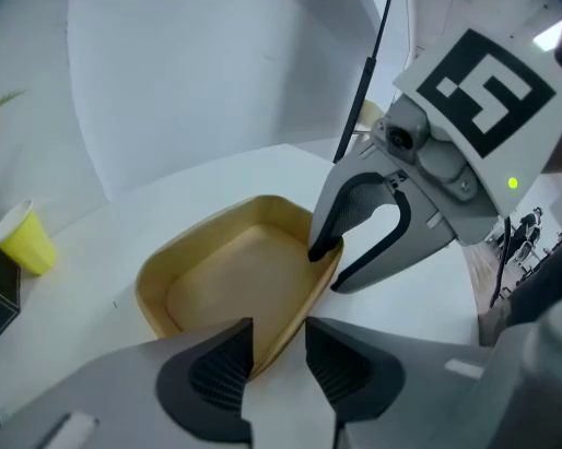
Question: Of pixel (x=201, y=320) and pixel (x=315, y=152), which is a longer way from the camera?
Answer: pixel (x=315, y=152)

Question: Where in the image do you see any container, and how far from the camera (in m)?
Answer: (x=233, y=280), 0.141 metres

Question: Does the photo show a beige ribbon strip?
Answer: no

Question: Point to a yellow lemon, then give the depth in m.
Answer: no yellow lemon in view

